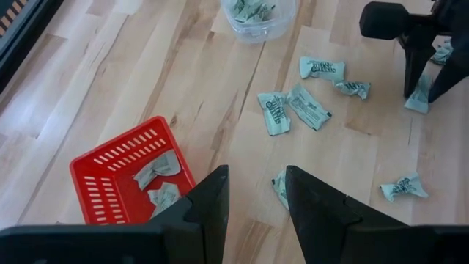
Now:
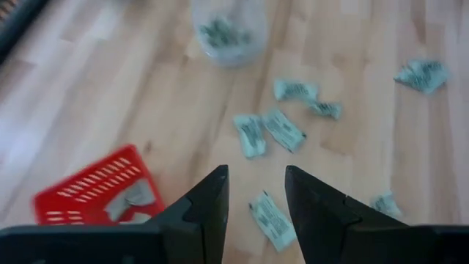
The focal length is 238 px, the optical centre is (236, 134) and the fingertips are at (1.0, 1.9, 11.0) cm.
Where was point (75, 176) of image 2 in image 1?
[106, 145]
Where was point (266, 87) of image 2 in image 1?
[292, 65]
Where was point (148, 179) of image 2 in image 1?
[174, 150]
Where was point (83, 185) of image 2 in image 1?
[114, 154]
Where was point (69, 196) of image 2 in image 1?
[101, 163]
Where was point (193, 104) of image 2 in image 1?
[218, 80]
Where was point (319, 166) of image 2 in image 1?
[343, 145]
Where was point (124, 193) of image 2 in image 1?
[151, 163]
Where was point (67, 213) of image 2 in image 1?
[99, 180]
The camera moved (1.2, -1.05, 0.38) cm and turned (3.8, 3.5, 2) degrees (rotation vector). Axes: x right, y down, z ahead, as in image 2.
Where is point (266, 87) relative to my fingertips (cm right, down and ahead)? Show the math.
Match in image 1: (292, 65)
Lens distortion: small
Corrected for the turn = (292, 65) rotated by (-3.8, -3.5, -2) degrees = (274, 81)
Shift in x = 274 - 266 = 8 px, too small to triangulate
Depth ~ 33.8 cm
Right of the camera = (x - centre x) * depth / focal length = (266 - 236) * 33.8 / 238 = 4.3 cm
Down from the camera = (y - centre y) * depth / focal length = (87 - 134) * 33.8 / 238 = -6.7 cm
Offset = (right, down, depth) - fingertips = (4.3, -6.7, 33.8) - (1.0, 1.9, 11.0) = (3.3, -8.6, 22.8) cm
Is that point where the fingertips would close? no
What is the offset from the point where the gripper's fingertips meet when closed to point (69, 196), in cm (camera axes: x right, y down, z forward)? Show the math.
Match in image 1: (101, 163)
Lens distortion: small, but the parallax is too slight for a reliable depth
Depth ~ 25.8 cm
Right of the camera ~ -18.4 cm
Down from the camera ~ 6.8 cm
Offset = (right, down, depth) - fingertips = (-18.4, 6.8, 25.8) - (1.0, 1.9, 11.0) = (-19.4, 4.9, 14.8) cm
Is that point where the fingertips would close? no
